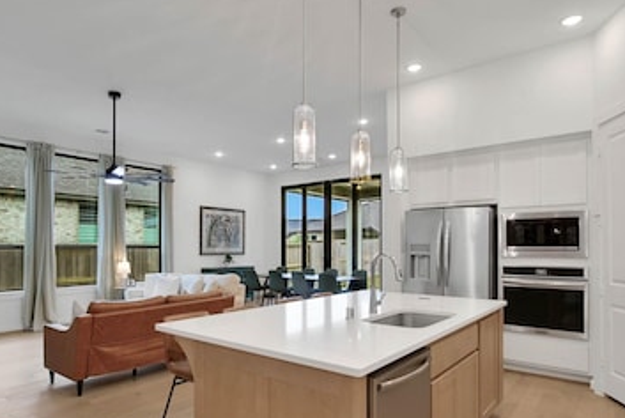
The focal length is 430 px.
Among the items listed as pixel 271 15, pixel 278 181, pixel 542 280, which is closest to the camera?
pixel 271 15

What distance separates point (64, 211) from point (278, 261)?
487cm

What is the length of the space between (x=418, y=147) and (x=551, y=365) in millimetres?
2534

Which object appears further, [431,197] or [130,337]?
[431,197]

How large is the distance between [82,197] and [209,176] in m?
2.73

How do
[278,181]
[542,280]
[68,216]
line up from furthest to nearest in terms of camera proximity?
[278,181] > [68,216] > [542,280]

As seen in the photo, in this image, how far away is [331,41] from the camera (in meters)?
3.96

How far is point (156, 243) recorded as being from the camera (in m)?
8.05

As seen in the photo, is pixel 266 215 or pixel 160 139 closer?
pixel 160 139

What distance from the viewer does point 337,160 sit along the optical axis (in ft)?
29.3

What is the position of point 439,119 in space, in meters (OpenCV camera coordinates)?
(1.32, -0.91, 4.82)

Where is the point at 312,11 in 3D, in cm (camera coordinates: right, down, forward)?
(-3, -149, 347)

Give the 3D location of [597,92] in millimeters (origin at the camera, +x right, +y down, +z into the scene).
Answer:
(2374, -941, 3977)

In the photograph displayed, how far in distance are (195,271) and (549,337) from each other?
6.40 metres

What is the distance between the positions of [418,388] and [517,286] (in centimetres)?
293

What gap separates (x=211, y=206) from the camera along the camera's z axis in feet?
29.6

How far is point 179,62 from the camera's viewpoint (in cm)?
423

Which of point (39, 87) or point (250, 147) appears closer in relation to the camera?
point (39, 87)

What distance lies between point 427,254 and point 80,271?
5653mm

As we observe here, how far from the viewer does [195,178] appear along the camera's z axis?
876 centimetres

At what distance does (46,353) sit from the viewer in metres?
3.67

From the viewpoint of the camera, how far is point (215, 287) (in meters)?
5.84

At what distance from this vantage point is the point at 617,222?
11.7 ft
